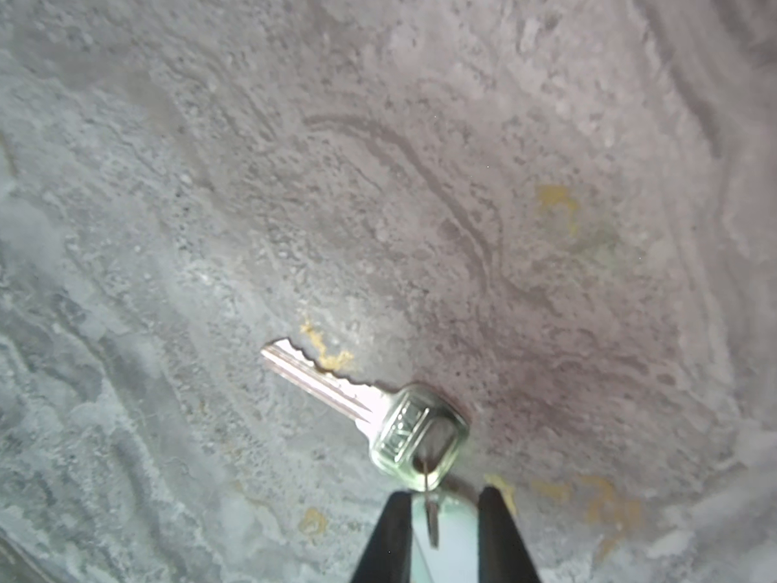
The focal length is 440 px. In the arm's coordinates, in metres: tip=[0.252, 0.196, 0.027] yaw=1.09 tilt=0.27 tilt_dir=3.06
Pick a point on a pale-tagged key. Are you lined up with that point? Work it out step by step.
Pale-tagged key: at (410, 422)
Going straight down, the gripper lands at: (443, 469)
Offset right in the picture ≈ -0.008 m
Offset up in the picture ≈ 0.011 m
Picture right, in the arm's axes = (cos(yaw), sin(yaw)) = (cos(1.09), sin(1.09)) = (0.462, 0.887)
Picture up, in the arm's axes = (-sin(yaw), cos(yaw)) = (-0.887, 0.462)
Move = offset right × picture right + offset up × picture up = -0.008 × (0.462, 0.887) + 0.011 × (-0.887, 0.462) = (-0.013, -0.002) m
Goal = tip + move = (0.252, 0.196) + (-0.013, -0.002) = (0.239, 0.194) m
Distance to move = √((-0.013)² + (-0.002)²) = 0.013 m
Lined up (within 0.02 m)? 0.013 < 0.02, so yes
